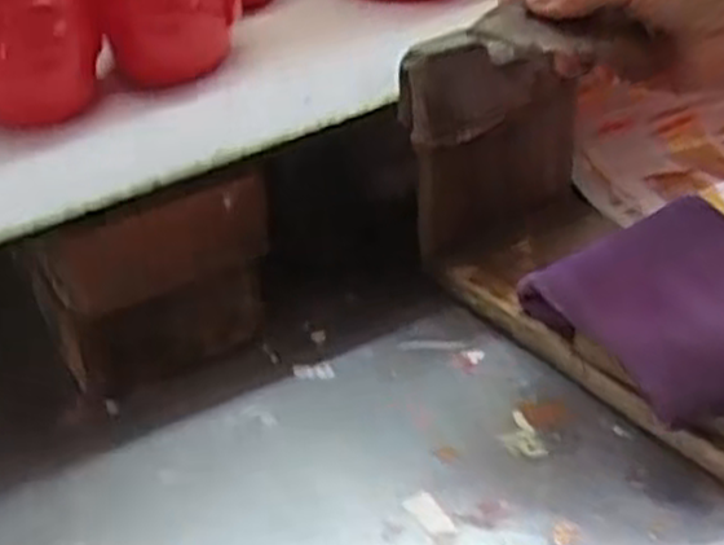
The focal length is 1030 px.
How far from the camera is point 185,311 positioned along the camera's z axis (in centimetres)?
58.4

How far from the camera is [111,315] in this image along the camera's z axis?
0.556 meters

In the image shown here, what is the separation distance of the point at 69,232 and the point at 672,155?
0.449 m

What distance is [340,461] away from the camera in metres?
0.533

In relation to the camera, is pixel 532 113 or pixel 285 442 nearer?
pixel 285 442

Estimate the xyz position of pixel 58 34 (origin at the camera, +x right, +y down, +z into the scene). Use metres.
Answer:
(-0.177, -0.139, 0.584)

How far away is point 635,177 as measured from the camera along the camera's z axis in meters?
0.743

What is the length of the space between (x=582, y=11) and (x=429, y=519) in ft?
0.849

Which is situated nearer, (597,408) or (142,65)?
(597,408)

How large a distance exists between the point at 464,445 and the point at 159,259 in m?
0.190

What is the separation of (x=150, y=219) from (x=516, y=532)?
0.788ft

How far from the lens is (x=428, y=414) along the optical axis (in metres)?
0.561

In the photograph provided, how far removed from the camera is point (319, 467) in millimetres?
529

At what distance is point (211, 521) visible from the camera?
1.635 feet

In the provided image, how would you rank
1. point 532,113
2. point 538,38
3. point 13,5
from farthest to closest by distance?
point 532,113, point 13,5, point 538,38

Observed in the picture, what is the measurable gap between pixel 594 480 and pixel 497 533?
60 millimetres

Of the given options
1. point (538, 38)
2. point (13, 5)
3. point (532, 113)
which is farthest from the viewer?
point (532, 113)

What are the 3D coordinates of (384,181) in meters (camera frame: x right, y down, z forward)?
(0.016, -0.065, 0.733)

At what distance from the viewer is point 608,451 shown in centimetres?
52.5

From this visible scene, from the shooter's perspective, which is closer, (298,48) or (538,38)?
(538,38)

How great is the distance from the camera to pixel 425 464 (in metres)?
0.530

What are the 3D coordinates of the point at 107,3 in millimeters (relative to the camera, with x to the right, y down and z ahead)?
(-155, -164, 611)

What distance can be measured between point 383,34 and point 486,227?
17.9 centimetres
